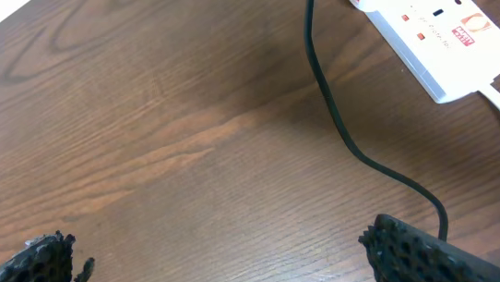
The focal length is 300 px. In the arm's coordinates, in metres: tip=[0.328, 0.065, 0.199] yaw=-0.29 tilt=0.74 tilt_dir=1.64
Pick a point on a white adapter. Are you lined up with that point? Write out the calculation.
White adapter: pixel (446, 39)
Where the gripper would land if it went straight down: (274, 232)
Offset right in the image ≈ 0.152 m
Offset up in the image ≈ 0.158 m
Image right, in the arm's axes = (cos(yaw), sin(yaw)) = (cos(-0.29), sin(-0.29)) = (0.958, -0.286)
Image up, in the arm's axes = (-sin(yaw), cos(yaw)) = (0.286, 0.958)
Move = offset right × image right + offset up × image up = 0.152 × (0.958, -0.286) + 0.158 × (0.286, 0.958) = (0.191, 0.108) m
Target = tip + move = (0.328, 0.065) + (0.191, 0.108) = (0.519, 0.173) m
Length of the move = √(0.191² + 0.108²) = 0.219 m
Lined up (within 0.02 m)? 0.219 ≥ 0.02, so no
